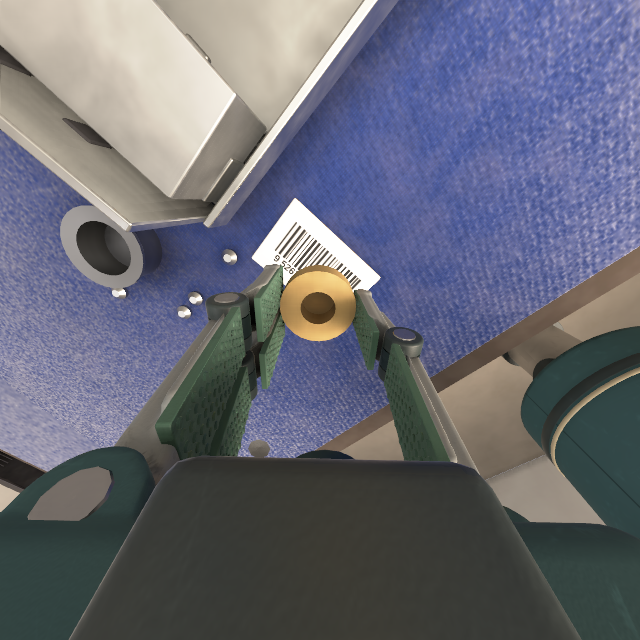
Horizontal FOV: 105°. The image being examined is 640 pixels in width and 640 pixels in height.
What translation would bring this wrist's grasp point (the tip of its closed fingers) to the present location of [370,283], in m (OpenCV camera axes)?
(0.066, -0.044, 0.136)

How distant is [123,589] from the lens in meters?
0.015

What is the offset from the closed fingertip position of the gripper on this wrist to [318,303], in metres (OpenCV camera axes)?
(0.000, -0.010, 0.021)

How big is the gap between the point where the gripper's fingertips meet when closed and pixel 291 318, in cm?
2.1

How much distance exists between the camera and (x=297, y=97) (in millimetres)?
193

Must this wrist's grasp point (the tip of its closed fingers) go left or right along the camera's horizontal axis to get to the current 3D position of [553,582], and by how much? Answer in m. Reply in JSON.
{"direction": "right", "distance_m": 0.032}

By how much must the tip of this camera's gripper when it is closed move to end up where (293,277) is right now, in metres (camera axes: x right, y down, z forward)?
(-0.018, -0.028, 0.000)

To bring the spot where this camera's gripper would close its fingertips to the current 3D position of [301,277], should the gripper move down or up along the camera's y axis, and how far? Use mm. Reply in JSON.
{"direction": "up", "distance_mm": 26}

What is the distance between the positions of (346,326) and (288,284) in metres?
0.054

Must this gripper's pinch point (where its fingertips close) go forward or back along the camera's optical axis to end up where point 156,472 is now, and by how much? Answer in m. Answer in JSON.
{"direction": "back", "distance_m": 0.124}

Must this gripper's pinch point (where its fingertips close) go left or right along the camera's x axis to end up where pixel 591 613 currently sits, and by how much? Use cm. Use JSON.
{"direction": "right", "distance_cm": 3.4}

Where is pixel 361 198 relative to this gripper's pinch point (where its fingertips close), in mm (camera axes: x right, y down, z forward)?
(48, -134, 99)

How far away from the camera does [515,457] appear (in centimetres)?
156.6

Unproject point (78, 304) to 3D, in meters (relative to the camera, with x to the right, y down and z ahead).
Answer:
(-0.349, -0.022, 0.352)

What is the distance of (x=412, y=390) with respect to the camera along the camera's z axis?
91 millimetres

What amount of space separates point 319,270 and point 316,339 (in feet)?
0.178

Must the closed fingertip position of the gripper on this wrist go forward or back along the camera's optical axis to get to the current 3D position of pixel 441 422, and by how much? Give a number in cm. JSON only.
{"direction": "back", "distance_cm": 9.0}

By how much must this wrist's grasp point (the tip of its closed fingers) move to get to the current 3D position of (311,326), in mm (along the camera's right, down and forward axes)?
(-5, 8, 10)

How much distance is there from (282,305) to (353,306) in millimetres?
52

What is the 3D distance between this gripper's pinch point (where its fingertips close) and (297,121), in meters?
0.179
